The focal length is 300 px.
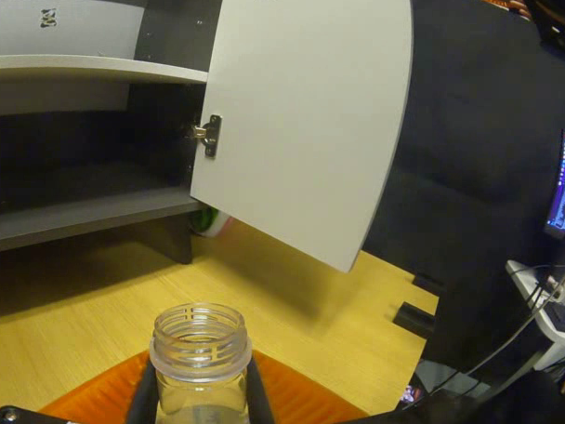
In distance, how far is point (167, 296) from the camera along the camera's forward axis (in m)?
0.347

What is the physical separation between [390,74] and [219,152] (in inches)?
8.42

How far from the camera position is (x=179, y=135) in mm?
385

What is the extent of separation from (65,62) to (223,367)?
29.2 centimetres

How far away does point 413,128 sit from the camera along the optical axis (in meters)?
0.918

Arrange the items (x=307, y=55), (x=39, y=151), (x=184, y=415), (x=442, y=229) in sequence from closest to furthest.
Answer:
1. (x=184, y=415)
2. (x=307, y=55)
3. (x=39, y=151)
4. (x=442, y=229)

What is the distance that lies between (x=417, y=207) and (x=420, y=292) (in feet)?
1.701

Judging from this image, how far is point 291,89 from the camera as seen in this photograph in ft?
0.906

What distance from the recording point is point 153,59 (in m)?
0.424

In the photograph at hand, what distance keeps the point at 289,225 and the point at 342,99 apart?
15.0 cm

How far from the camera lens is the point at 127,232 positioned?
1.504 feet

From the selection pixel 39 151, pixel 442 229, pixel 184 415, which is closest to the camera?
pixel 184 415

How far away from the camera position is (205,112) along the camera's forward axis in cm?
34.1

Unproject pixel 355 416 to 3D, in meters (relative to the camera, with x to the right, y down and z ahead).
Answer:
(0.032, 0.080, 0.081)

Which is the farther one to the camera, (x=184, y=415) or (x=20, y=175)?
(x=20, y=175)

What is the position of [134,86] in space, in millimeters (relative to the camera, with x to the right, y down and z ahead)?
(-246, -263, 437)

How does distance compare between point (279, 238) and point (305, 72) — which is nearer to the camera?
point (305, 72)

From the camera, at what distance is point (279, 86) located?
282 millimetres

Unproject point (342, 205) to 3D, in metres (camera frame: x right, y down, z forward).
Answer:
(0.056, -0.007, 0.270)

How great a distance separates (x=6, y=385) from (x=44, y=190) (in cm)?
27.7

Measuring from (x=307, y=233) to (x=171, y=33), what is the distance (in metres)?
0.421

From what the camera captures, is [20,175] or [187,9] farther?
[187,9]

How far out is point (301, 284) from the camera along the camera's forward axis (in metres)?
0.457
